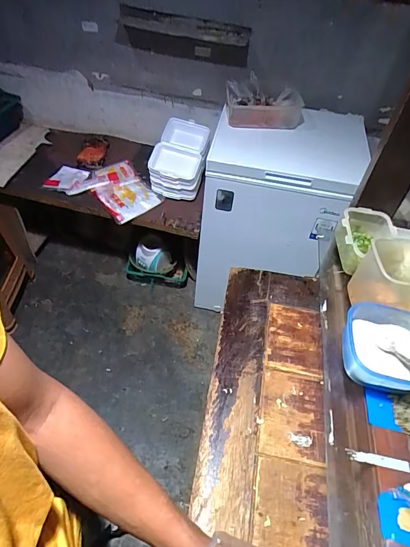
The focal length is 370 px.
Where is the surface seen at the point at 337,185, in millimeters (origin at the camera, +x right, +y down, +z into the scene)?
(434, -288, 1198)

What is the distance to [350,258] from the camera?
641mm

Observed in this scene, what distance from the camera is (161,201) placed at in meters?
1.52

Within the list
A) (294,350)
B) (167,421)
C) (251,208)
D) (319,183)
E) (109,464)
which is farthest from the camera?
(167,421)

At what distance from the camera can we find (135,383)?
1555mm

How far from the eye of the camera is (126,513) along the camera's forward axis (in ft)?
1.36

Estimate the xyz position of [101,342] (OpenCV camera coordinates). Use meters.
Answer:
(-0.473, 0.314, 1.672)

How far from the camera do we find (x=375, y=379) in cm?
49.5

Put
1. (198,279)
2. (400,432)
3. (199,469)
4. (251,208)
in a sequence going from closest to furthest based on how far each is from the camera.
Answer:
(400,432) < (199,469) < (251,208) < (198,279)

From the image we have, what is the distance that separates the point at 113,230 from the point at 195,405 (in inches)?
35.92

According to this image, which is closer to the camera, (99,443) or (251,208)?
(99,443)

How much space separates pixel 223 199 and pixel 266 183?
0.17 m

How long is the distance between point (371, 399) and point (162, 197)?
121.6 cm

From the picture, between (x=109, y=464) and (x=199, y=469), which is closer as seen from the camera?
(x=109, y=464)

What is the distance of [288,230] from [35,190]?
40.47 inches

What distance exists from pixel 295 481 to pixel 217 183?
3.137ft

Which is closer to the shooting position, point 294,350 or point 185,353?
point 294,350

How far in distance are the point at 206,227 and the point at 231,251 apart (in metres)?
0.16

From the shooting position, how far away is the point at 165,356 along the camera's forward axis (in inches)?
65.28

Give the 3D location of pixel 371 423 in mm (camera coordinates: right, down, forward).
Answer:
(225, 202, 494)

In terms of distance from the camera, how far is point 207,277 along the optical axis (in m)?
1.68

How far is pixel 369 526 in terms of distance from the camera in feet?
1.36

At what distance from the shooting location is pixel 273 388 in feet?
2.16
